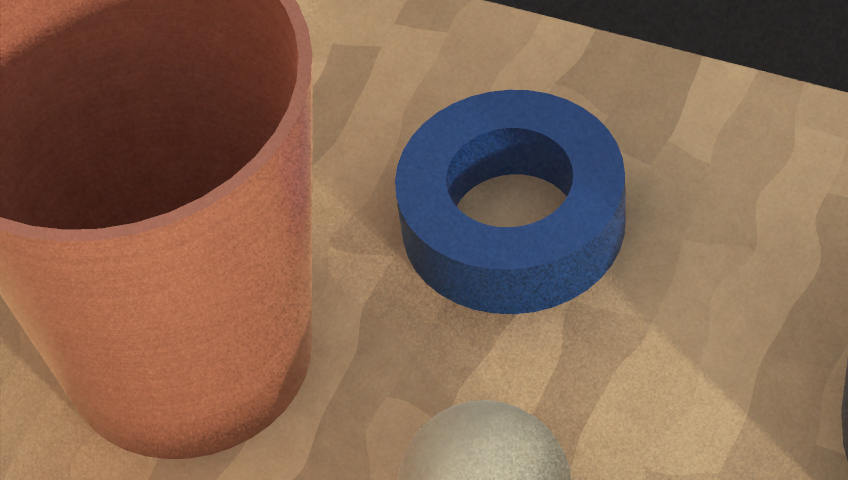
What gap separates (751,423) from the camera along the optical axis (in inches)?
20.88

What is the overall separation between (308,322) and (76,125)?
73mm

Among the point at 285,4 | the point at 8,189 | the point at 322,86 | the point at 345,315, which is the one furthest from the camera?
the point at 322,86

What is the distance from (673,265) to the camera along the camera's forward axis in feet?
1.84

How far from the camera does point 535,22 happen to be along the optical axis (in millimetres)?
614

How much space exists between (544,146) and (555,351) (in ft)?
0.18

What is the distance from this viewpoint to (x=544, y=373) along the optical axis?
54.4 cm

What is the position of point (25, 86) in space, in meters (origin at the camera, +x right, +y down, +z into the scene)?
(-0.092, -0.036, 0.514)

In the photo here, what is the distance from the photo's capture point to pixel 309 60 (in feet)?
1.54

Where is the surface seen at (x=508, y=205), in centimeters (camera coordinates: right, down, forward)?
(2.2, -0.9, 57.6)

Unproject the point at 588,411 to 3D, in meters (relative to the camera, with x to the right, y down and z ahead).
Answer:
(0.040, 0.041, 0.536)

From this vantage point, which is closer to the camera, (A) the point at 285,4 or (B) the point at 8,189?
(A) the point at 285,4

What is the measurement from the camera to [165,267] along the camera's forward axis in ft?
1.51

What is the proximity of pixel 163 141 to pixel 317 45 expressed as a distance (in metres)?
0.09

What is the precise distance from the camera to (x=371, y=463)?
0.53 meters

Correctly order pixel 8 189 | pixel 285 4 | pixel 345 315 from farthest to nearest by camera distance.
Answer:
pixel 345 315, pixel 8 189, pixel 285 4

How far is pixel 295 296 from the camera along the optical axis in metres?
0.51

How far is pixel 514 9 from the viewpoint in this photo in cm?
61.8

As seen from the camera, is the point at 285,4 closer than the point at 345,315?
Yes

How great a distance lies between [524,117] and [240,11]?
98 millimetres

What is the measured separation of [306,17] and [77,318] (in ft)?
0.56

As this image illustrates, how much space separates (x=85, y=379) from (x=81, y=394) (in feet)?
0.04
